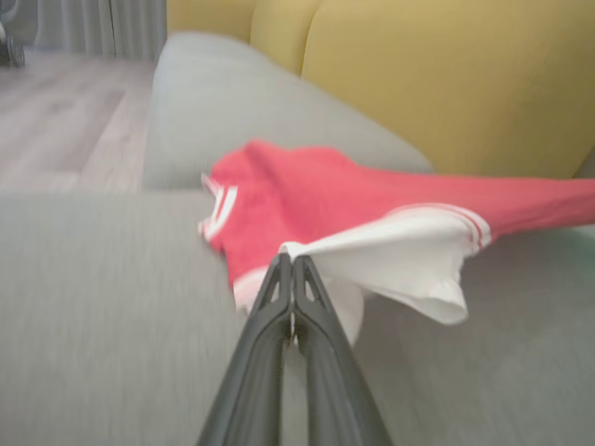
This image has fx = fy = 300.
Does the spot at pixel (78, 422) or the spot at pixel (487, 121) sit farther from the camera?
A. the spot at pixel (487, 121)
B. the spot at pixel (78, 422)
A.

Can you tell me whether the spot at pixel (96, 79) or the spot at pixel (558, 93) is closer to the camera?
A. the spot at pixel (96, 79)
B. the spot at pixel (558, 93)
B.

Can you tell how far the spot at pixel (12, 108) is from the camera?
A. 0.84 m
B. 1.39 m
B.

What is the distance between the camera and the spot at pixel (202, 56)?
A. 0.76 m
B. 1.10 m
B.

Estimate the camera's range to the spot at pixel (46, 387).
A. 0.12 m
B. 0.34 m
C. 0.20 m
D. 0.58 m
A.

